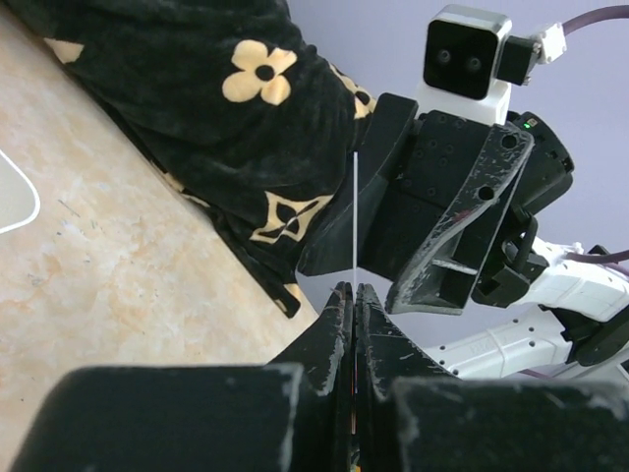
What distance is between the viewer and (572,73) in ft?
2.20

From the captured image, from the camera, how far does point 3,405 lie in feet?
0.96

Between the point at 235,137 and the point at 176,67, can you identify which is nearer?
the point at 176,67

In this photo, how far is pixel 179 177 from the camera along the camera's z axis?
61.6 centimetres

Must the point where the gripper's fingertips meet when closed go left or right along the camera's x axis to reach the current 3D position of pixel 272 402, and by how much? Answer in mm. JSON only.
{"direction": "left", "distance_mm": 17}

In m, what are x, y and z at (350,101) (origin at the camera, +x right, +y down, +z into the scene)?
(0.061, -0.224, 0.707)

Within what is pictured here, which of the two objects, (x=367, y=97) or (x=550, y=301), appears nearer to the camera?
(x=550, y=301)

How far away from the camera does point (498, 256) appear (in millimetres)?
319

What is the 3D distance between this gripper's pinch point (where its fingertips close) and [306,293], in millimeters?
720

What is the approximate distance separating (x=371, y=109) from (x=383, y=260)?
0.55 meters

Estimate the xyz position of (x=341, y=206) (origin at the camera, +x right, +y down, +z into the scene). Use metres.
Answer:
(0.013, -0.014, 0.202)

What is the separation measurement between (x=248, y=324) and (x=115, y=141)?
298 millimetres

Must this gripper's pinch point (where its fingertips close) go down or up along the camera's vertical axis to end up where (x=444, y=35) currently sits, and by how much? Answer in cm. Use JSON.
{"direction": "up", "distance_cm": 13.1}

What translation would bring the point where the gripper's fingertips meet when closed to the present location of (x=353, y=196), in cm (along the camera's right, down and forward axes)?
(0.5, -3.9, 5.7)

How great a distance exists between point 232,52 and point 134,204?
0.23 metres

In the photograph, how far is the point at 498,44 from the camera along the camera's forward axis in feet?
0.71

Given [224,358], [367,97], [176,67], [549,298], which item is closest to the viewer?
[549,298]

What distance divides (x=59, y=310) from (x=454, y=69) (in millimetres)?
351

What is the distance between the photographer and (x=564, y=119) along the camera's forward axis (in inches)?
27.23

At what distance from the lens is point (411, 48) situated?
753 millimetres

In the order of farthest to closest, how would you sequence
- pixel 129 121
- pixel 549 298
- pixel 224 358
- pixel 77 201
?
pixel 129 121
pixel 224 358
pixel 77 201
pixel 549 298

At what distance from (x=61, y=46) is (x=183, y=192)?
0.22 meters

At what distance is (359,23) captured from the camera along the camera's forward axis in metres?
0.77

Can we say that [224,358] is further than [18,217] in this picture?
Yes

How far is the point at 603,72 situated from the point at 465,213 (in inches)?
26.36

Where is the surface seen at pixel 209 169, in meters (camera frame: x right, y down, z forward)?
(-0.145, -0.093, 0.610)

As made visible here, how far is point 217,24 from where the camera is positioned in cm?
53.7
